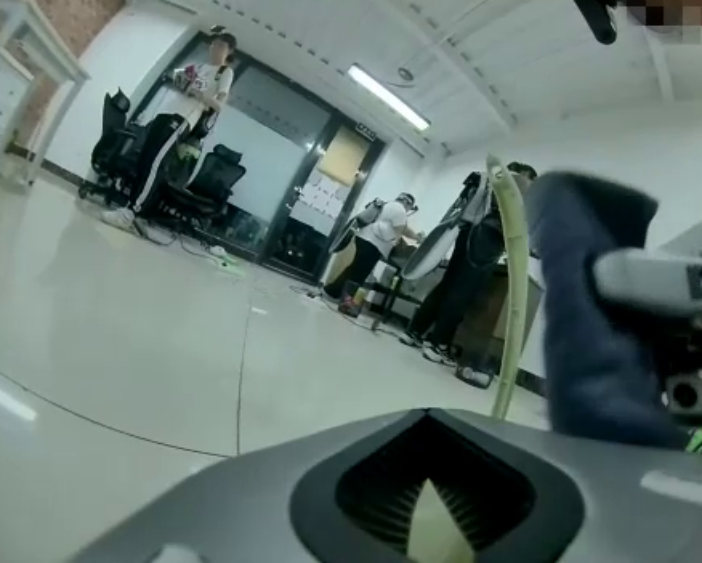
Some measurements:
The depth of the surface at column 202, row 294 is 0.87 meters.
The straight-line distance between the surface at column 202, row 294 and the surface at column 536, row 276 is 2.06 meters.
Of the surface at column 340, row 113 and the surface at column 576, row 167, the one sitting further away is the surface at column 340, row 113.
The range from the camera to the surface at column 297, row 355 is 0.68 meters.
The surface at column 396, row 119 sits 3.35 meters from the camera.
